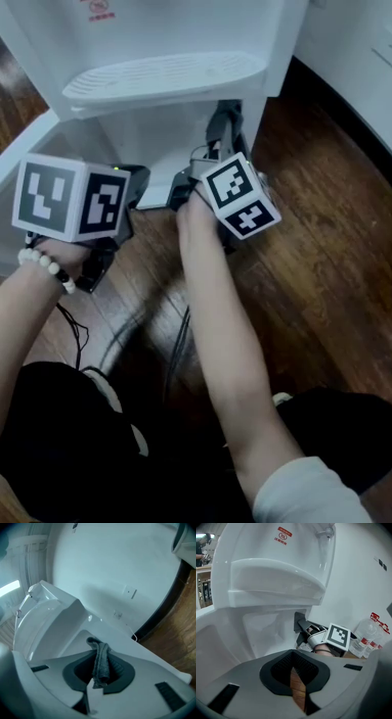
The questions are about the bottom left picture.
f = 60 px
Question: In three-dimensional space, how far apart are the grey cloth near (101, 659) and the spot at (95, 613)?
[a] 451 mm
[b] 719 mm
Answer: b

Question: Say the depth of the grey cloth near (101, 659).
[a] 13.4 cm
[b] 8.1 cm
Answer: b

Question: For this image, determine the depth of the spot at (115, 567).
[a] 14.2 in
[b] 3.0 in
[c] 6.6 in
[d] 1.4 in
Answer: a

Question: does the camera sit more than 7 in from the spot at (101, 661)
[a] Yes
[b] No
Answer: b

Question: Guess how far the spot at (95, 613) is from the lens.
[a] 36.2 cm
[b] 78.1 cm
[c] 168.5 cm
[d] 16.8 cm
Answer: b

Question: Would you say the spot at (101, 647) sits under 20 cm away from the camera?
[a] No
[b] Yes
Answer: b

